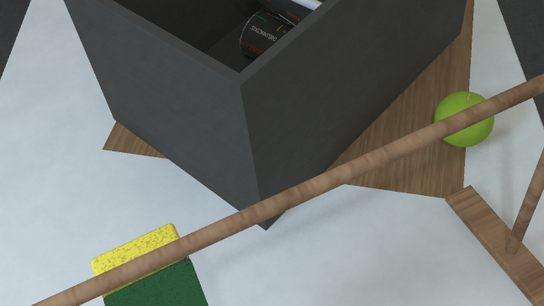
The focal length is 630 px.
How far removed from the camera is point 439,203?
0.671 meters

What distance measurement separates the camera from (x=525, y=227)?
576 millimetres

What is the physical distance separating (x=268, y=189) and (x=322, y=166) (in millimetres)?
96

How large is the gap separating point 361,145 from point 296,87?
18.7cm

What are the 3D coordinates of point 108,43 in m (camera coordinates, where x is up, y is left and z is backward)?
(0.112, 0.166, -0.628)

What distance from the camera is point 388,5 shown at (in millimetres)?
624

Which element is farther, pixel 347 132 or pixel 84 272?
pixel 347 132

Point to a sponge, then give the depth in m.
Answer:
(155, 295), 0.385 m

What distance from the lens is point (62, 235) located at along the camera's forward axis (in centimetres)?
68.5

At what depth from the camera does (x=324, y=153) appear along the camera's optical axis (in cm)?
68.4

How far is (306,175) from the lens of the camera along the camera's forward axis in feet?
2.215

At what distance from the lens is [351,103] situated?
0.672m

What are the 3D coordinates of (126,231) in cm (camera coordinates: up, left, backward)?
(-8.6, 15.9, -68.1)

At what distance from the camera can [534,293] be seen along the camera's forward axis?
59.0 cm

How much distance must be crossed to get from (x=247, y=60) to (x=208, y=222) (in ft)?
0.817

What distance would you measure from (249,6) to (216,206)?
12.55 inches
